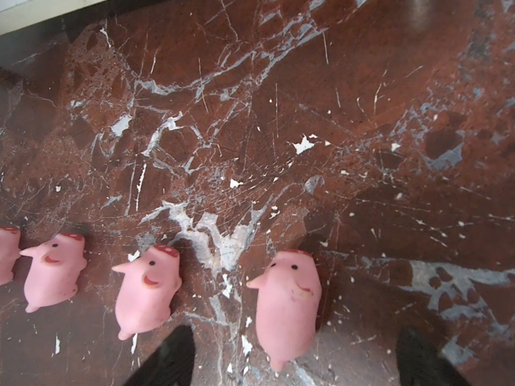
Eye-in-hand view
### If you nudge a selection box from the pale-pink pig at <152, 282> to the pink pig at <289, 282> on this image using arrow keys, do you press left or right?
right

### Scanning the image column by column from right to left, which do you reach first, the pale-pink pig at <152, 282> or the pink pig at <289, 282>?
the pink pig

